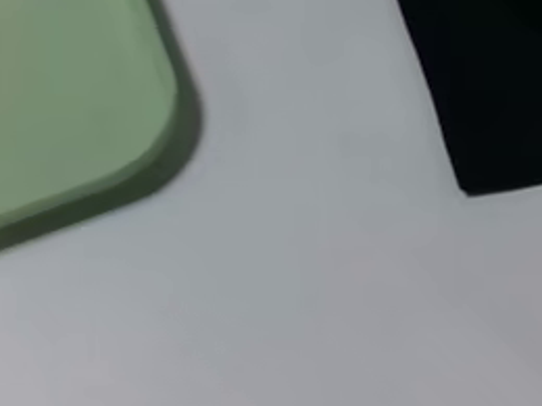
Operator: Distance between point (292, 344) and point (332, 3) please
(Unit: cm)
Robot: 12.8 cm
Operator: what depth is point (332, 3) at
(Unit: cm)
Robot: 44.4 cm
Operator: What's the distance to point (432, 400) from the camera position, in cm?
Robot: 37.2 cm
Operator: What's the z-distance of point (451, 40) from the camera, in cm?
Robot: 42.4 cm
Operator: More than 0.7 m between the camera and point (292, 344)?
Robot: no
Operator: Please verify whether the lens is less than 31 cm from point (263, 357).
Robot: no
